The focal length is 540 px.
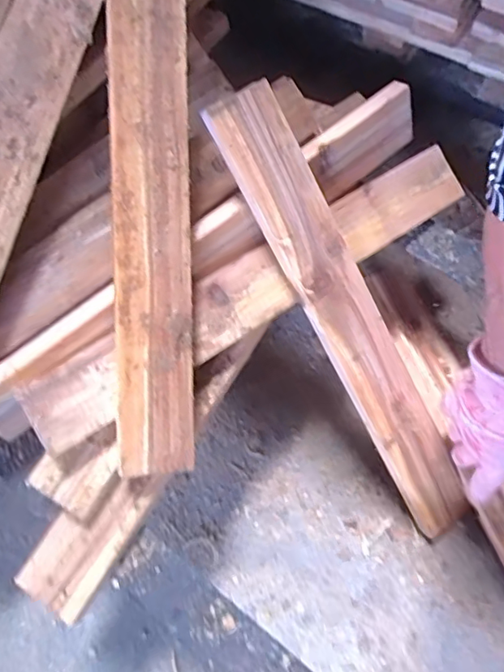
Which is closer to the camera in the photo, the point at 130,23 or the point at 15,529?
the point at 130,23

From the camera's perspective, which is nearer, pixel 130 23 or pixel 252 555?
pixel 130 23

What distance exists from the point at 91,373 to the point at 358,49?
606mm

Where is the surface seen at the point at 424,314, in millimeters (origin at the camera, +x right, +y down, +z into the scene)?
(219, -27, 681)

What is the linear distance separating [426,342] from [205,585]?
0.376m

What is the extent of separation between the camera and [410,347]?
655 mm

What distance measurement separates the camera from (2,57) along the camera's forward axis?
0.428 m

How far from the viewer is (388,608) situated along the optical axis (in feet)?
1.949

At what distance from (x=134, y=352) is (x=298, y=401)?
11.61 inches

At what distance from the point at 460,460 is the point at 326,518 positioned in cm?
17.6

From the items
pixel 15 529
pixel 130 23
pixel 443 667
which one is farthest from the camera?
pixel 15 529

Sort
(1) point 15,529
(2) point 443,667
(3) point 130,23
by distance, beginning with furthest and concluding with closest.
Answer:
1. (1) point 15,529
2. (2) point 443,667
3. (3) point 130,23

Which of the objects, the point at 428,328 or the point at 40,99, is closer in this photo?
the point at 40,99

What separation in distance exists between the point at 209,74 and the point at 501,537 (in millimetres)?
580

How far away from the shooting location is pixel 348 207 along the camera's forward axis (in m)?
0.539

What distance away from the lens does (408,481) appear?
56.4cm

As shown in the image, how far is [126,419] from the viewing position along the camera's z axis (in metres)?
0.448

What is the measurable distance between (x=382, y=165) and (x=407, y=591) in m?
0.464

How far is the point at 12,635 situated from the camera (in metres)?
0.617

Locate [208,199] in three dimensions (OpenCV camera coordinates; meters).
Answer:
(-0.042, -0.131, 0.516)

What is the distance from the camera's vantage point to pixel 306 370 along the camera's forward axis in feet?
2.284

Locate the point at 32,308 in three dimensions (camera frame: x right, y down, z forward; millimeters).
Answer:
(-190, -24, 471)

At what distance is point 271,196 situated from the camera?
47.5cm
